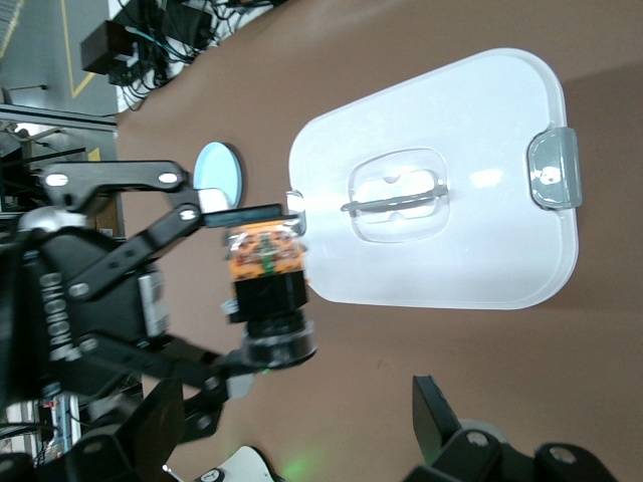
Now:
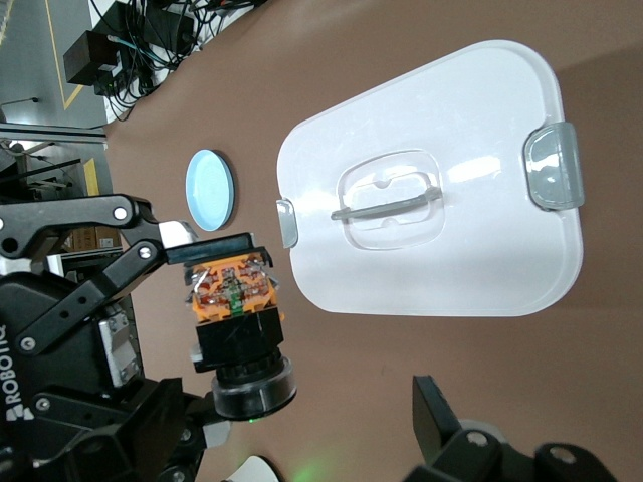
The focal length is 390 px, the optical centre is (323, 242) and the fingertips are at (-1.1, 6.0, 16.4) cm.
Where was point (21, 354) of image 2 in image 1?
[71, 299]
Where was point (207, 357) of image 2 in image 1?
[241, 310]
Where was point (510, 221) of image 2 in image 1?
[512, 218]
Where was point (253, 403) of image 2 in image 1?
[278, 354]
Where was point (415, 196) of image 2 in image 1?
[422, 192]
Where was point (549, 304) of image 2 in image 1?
[545, 298]
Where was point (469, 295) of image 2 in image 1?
[468, 288]
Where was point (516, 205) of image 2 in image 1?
[518, 203]
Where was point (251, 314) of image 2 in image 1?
[281, 274]
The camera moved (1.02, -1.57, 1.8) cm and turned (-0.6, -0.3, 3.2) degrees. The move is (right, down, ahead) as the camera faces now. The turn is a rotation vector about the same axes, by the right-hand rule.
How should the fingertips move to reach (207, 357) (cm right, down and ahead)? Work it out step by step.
Same point in image 1: (241, 310)
Lens distortion: small
With the camera's turn undone = (241, 310) rotated by (0.6, 0.3, -3.2) degrees = (247, 310)
Shift in y = 310 - 357 = -47 px
Pixels from centre = 310 - 242 = 68 px
Depth = (focal length * move down - pixels from centre * move ahead) / shift = (390 * (-1.57) - 68 * 1.8) / (-47) = (-612.3 - 122.4) / (-47) = -734.7 / (-47) = 15.6 cm
Right of the camera = (x - centre x) * depth / focal length = (207 - 323) * 15.6 / 390 = -4.6 cm
Down from the camera = (y - centre y) * depth / focal length = (357 - 242) * 15.6 / 390 = 4.6 cm
From the fingertips = (right, down, depth) - fingertips = (-4.6, 4.6, 15.6) - (-1.1, 6.0, 16.4) = (-3.5, -1.4, -0.8) cm
Between the fingers? maybe
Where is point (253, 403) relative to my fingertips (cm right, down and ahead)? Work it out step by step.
Same point in image 1: (278, 354)
Lens distortion: small
With the camera's turn undone = (278, 354) rotated by (0.6, 0.3, -3.2) degrees = (286, 352)
Shift in y = 352 - 403 = -51 px
Pixels from centre = 352 - 242 = 110 px
Depth = (focal length * move down - pixels from centre * move ahead) / shift = (390 * (-1.57) - 110 * 1.8) / (-51) = (-612.3 - 198) / (-51) = -810.3 / (-51) = 15.9 cm
Right of the camera = (x - centre x) * depth / focal length = (253 - 323) * 15.9 / 390 = -2.9 cm
Down from the camera = (y - centre y) * depth / focal length = (403 - 242) * 15.9 / 390 = 6.6 cm
From the fingertips = (right, down, depth) - fingertips = (-2.9, 6.6, 15.9) - (-1.1, 6.0, 16.4) = (-1.8, 0.6, -0.5) cm
Between the fingers? yes
